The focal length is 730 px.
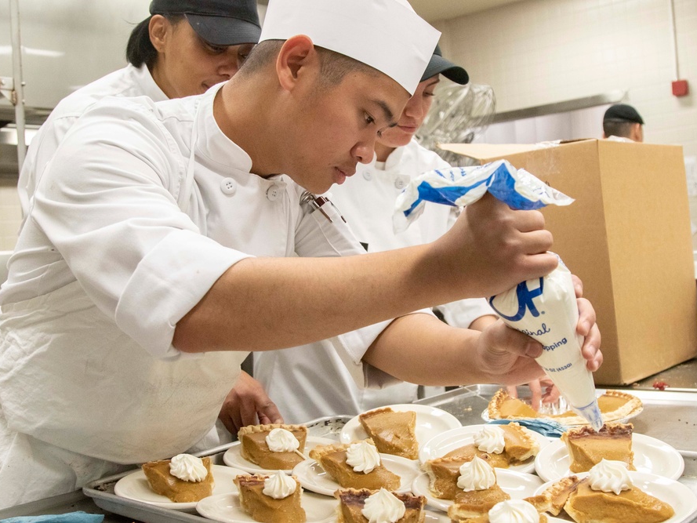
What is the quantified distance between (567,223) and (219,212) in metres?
1.14

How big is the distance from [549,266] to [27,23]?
3.44m

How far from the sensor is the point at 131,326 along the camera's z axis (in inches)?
35.7

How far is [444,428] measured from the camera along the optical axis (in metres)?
1.53

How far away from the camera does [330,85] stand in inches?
44.9

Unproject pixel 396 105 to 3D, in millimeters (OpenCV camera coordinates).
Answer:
(76, -248, 1163)

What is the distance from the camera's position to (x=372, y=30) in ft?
3.91

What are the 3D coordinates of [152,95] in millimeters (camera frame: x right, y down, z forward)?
(-601, -510, 2257)

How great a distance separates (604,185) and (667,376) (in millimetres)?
597

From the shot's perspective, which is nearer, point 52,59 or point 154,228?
point 154,228

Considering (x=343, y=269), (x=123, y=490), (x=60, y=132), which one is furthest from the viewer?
(x=60, y=132)

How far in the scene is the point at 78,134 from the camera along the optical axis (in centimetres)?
104

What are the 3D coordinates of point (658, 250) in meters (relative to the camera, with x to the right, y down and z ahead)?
(0.94, -0.03, 2.22)

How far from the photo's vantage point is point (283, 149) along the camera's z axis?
48.8 inches

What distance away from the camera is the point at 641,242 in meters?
2.13

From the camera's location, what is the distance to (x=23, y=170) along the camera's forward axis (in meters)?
2.25

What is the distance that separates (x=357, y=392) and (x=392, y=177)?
0.71 meters

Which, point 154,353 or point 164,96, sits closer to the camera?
point 154,353

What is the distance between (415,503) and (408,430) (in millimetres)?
394

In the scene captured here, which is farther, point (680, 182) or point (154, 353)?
point (680, 182)

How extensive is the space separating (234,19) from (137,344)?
1.18 meters

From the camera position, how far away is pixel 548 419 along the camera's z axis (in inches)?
58.5

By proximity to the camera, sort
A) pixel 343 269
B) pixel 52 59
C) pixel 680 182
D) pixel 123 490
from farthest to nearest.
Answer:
pixel 52 59 → pixel 680 182 → pixel 123 490 → pixel 343 269
